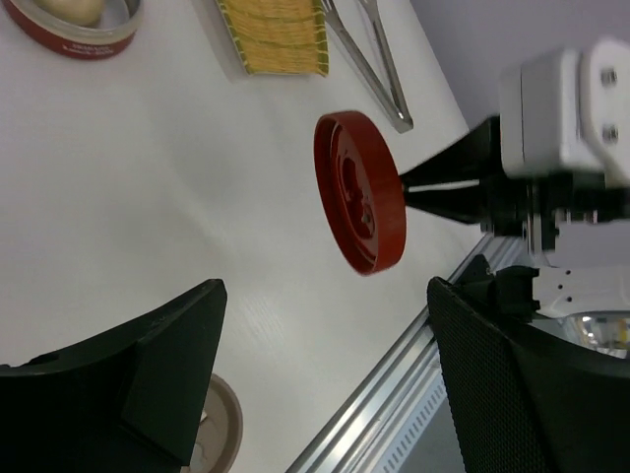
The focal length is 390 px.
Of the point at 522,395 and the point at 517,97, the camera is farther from the point at 517,97.
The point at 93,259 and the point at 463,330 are 361mm apart.
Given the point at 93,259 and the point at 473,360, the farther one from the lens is the point at 93,259.
